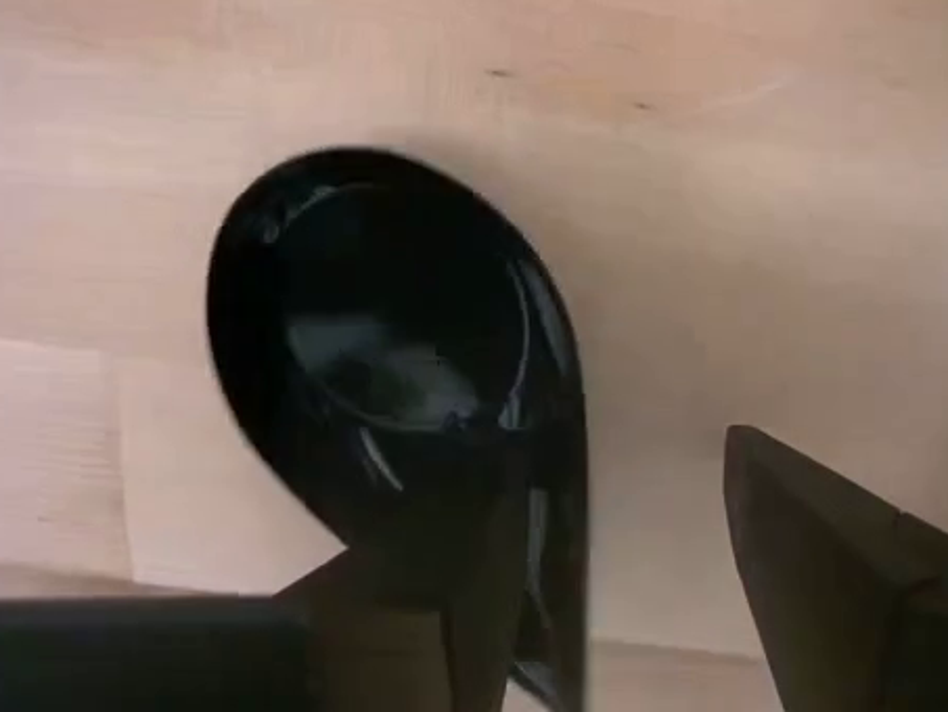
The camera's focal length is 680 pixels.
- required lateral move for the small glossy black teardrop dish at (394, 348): Left.
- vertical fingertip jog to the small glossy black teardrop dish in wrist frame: Up: 1.8 cm.
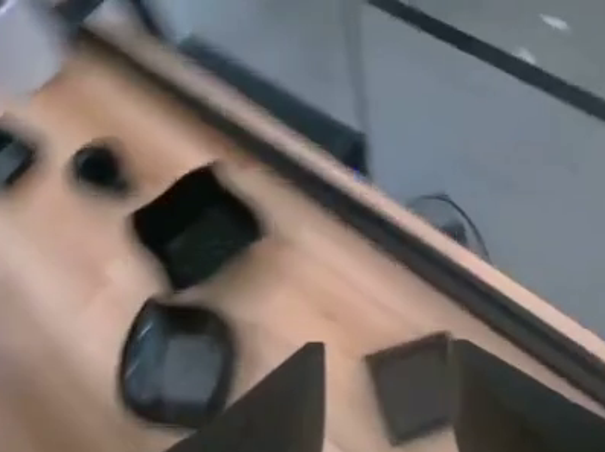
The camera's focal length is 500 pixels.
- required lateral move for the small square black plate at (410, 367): Right.
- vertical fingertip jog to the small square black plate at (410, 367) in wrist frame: Down: 12.4 cm.
